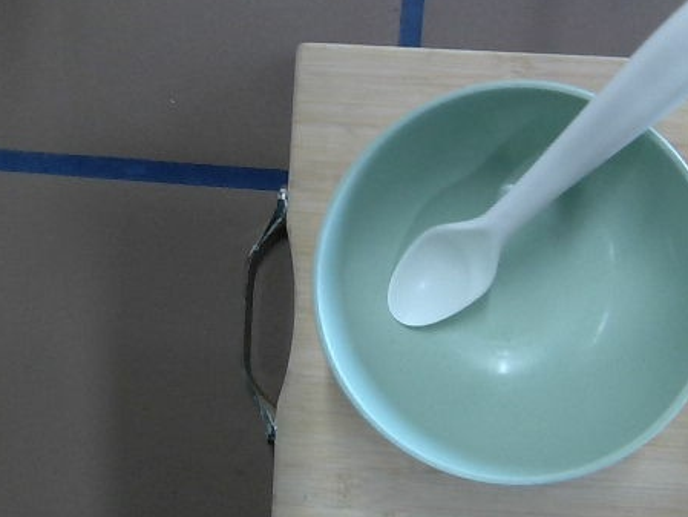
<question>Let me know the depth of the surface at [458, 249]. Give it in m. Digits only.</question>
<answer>0.267</answer>
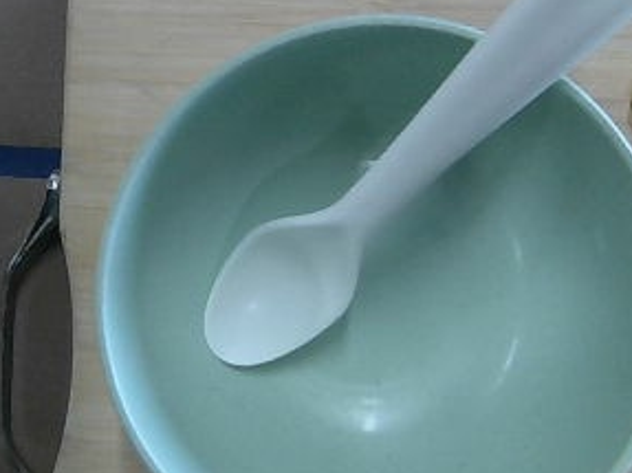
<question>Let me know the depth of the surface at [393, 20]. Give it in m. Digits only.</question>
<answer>0.243</answer>
